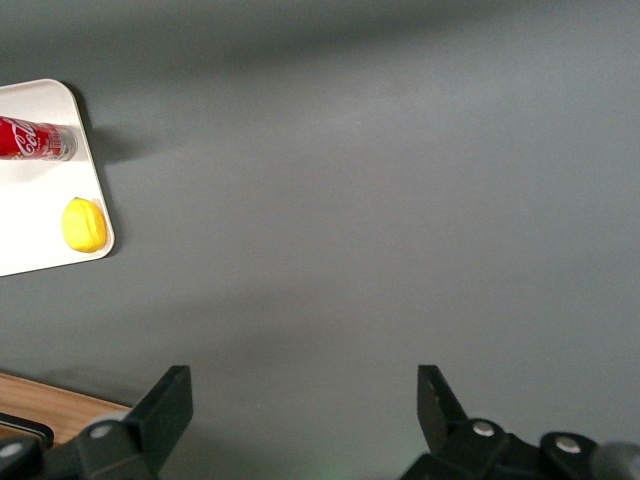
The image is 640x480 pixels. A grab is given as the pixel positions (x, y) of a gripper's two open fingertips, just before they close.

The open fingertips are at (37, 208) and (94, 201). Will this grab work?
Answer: No

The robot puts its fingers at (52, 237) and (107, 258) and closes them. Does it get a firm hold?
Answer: No

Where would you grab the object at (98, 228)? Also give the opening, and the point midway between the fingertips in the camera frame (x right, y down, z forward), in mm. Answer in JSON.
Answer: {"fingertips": [[85, 254], [91, 197]], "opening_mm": 90, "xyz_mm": [-364, -21, 588]}

